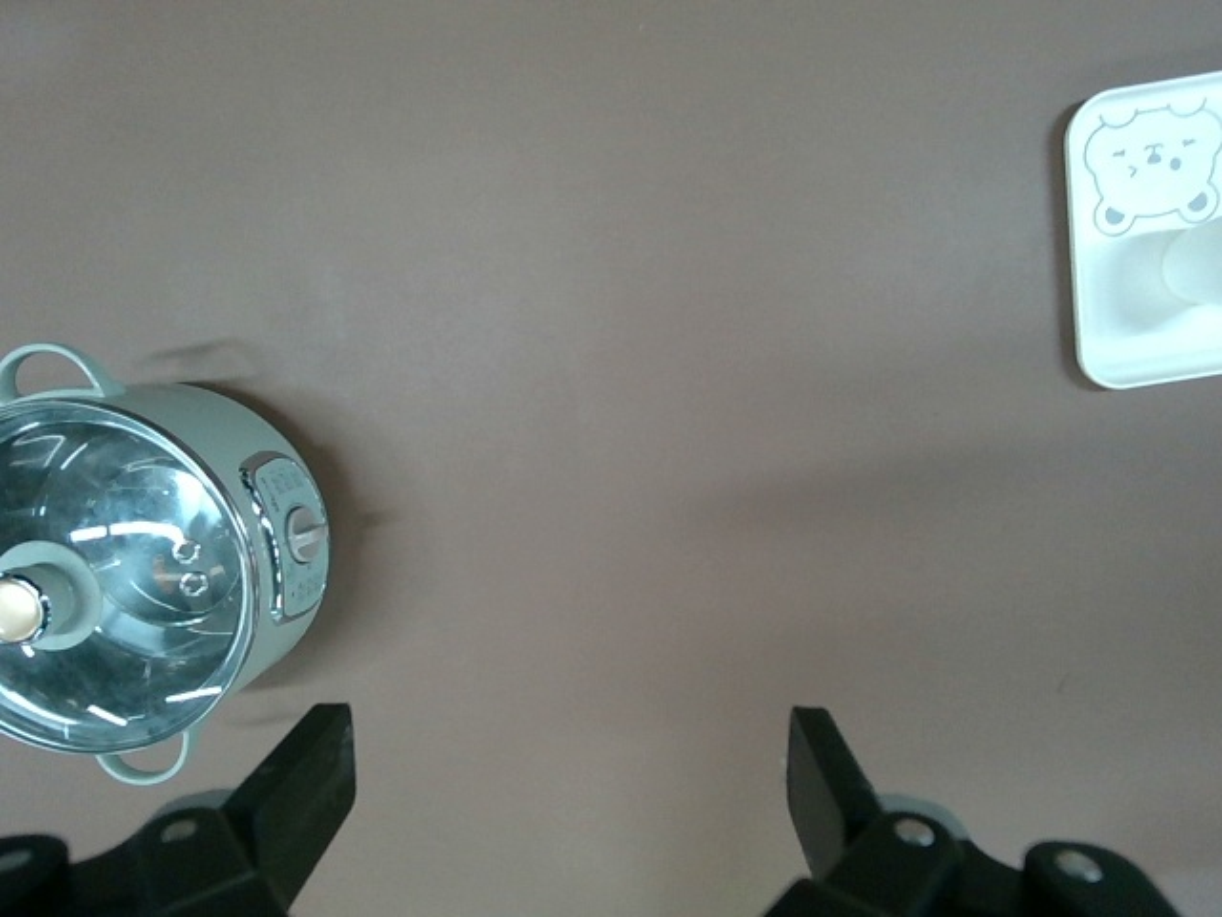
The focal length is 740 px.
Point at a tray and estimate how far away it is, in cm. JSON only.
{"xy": [1117, 337], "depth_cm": 57.3}
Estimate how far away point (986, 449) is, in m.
0.592
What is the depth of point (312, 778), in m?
0.131
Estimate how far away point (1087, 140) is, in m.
0.552
